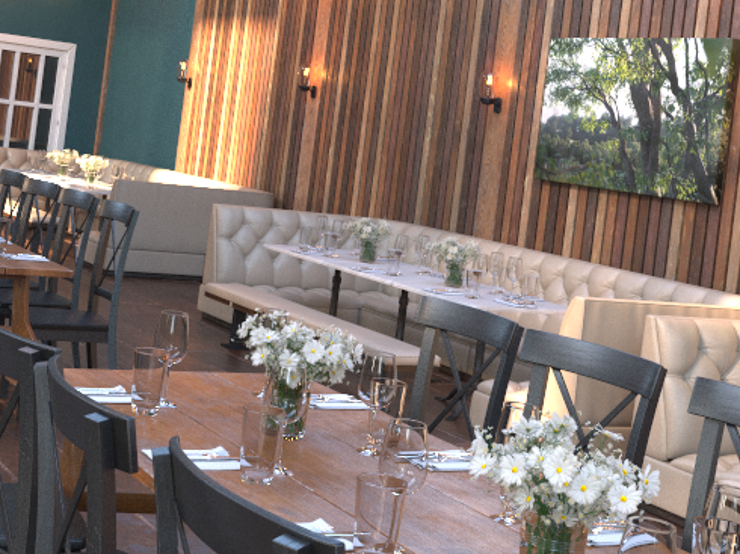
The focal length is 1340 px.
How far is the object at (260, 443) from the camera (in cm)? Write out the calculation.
Edges: (265, 403), (256, 483)
Physical size ≈ 17.2 cm
Size in pixels = √((265 − 256)² + (483 − 403)²) = 81 px
Distance = focal length × physical size ÷ size in pixels = 1340 × 17.2 ÷ 81 = 284.5 cm
